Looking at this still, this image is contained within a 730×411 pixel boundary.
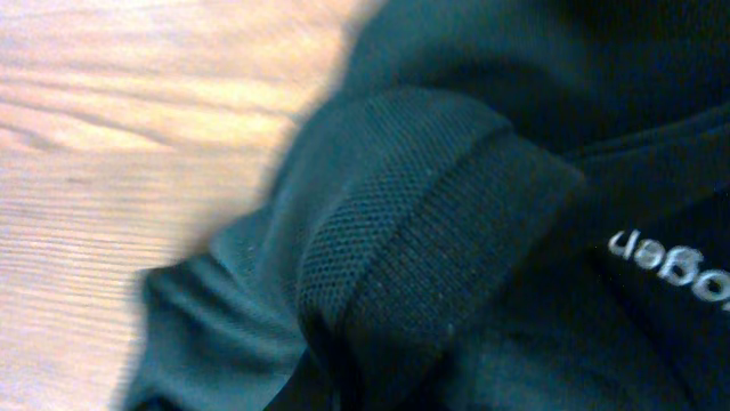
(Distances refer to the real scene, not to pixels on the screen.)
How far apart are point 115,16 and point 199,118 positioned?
3.23 inches

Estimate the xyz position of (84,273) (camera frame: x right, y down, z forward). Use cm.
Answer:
(-14.7, 3.7, 19.5)

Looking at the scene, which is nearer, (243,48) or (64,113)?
(243,48)

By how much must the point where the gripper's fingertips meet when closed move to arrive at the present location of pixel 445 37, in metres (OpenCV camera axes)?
(0.032, -0.098, 0.045)

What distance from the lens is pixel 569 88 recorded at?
136 mm

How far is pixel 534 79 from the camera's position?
0.449 ft

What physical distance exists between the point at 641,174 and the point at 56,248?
0.277 m

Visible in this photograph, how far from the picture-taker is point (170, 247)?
0.180 meters

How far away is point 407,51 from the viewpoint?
144 millimetres

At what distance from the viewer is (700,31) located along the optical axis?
124 millimetres

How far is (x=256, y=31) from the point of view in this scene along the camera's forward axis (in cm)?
17.3

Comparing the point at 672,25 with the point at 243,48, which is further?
the point at 243,48

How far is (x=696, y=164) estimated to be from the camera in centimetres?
12.2

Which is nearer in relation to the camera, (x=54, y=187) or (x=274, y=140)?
(x=274, y=140)

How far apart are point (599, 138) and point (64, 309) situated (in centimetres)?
26.7

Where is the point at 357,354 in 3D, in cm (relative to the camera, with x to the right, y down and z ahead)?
(-0.1, 2.9, 7.1)

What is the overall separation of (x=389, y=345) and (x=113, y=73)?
0.208m

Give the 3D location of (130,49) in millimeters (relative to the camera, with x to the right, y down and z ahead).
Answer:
(-122, -81, 194)

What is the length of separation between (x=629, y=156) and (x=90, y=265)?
0.250m

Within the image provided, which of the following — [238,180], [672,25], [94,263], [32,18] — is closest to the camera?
[672,25]

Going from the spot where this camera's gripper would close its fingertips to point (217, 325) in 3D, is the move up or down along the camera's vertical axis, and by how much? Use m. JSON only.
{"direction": "down", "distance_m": 0.020}

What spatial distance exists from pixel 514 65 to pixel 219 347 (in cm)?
16.9

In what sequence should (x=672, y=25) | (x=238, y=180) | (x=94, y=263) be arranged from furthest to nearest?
(x=94, y=263) > (x=238, y=180) > (x=672, y=25)

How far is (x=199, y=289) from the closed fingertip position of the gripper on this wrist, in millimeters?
107

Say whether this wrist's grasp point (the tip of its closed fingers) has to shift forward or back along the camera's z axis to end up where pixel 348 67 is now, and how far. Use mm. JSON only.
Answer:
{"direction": "forward", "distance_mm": 62}

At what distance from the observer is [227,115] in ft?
0.573

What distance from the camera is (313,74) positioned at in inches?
6.43
